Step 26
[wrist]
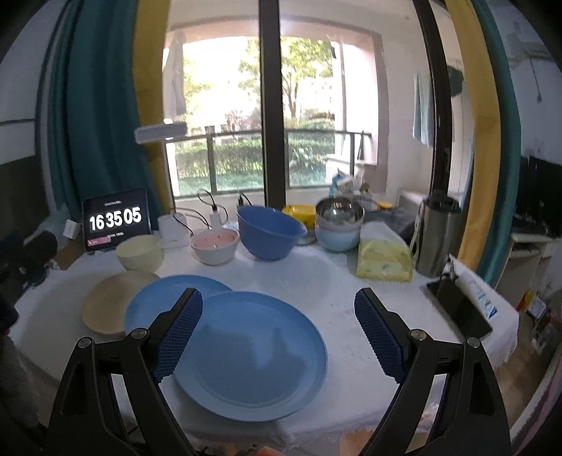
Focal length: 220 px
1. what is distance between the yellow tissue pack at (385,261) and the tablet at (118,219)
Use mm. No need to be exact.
727 millimeters
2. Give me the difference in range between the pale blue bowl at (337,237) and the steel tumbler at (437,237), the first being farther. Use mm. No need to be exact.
131 millimeters
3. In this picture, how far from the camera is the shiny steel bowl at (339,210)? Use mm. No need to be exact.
518 millimeters
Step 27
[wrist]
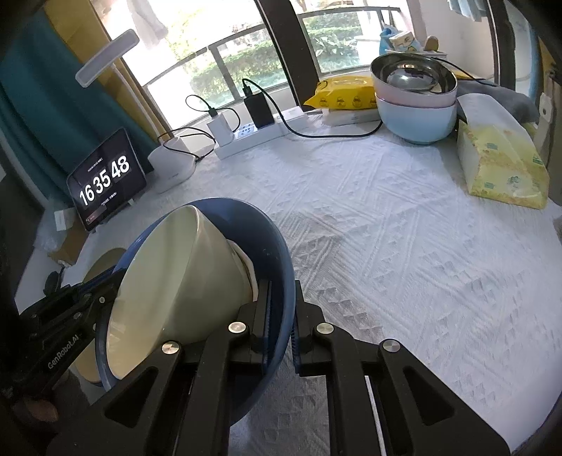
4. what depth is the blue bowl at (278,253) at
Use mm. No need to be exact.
112 millimeters
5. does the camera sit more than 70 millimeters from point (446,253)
yes
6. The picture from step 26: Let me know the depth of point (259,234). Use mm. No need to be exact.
427 millimeters
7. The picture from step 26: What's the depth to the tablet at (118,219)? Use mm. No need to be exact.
536 millimeters
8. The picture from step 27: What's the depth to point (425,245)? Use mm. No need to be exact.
153 millimeters
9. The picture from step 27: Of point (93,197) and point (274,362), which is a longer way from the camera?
point (93,197)
